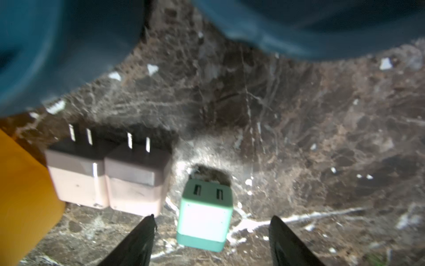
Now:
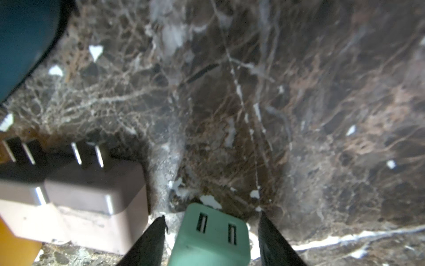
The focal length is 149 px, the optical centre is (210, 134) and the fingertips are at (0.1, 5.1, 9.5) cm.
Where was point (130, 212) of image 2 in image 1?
[163, 187]
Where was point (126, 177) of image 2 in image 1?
[164, 161]
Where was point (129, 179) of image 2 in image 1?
[166, 163]
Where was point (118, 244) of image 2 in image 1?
[150, 209]
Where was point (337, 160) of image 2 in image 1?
[303, 164]
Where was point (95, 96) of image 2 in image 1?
[143, 99]
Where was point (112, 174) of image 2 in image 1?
[154, 158]
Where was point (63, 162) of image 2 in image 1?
[110, 145]
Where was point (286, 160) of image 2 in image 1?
[272, 161]
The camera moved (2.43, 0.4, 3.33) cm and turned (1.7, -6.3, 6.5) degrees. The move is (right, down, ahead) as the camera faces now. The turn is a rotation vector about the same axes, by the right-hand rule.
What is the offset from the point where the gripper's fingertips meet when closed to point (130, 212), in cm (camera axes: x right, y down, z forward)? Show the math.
Match in image 1: (163, 187)
Lens distortion: small
With the camera's turn undone = (163, 187) rotated by (-1.7, 6.3, -6.5) degrees = (186, 195)
Parallax in x = 186 - 130 = 56 px
Pixels from centre = 186 - 210 = -24 px
Depth = (focal length × move right - pixels from centre × move ahead) / parallax = (149 × 2.43 - (-24) × 3.33) / 56 = (362.07 - (-79.92)) / 56 = 441.99 / 56 = 7.9 cm
Right of the camera ≈ -4.2 cm
Down from the camera ≈ 3.8 cm
Offset = (right, down, depth) - fingertips = (-4.2, 3.8, 7.9) - (0.1, 5.1, 9.5) = (-4.3, -1.3, -1.6) cm
Between the fingers? maybe
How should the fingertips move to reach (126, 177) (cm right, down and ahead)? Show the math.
Match in image 1: (164, 161)
Lens distortion: small
With the camera's turn undone = (164, 161) rotated by (-1.7, 6.3, -6.5) degrees = (185, 169)
Parallax in x = 185 - 126 = 59 px
Pixels from centre = 185 - 210 = -25 px
Depth = (focal length × move right - pixels from centre × move ahead) / parallax = (149 × 2.43 - (-25) × 3.33) / 59 = (362.07 - (-83.25)) / 59 = 445.32 / 59 = 7.5 cm
Right of the camera ≈ -4.2 cm
Down from the camera ≈ 2.0 cm
Offset = (right, down, depth) - fingertips = (-4.2, 2.0, 7.5) - (0.1, 5.1, 9.5) = (-4.3, -3.1, -2.0) cm
Between the fingers? no
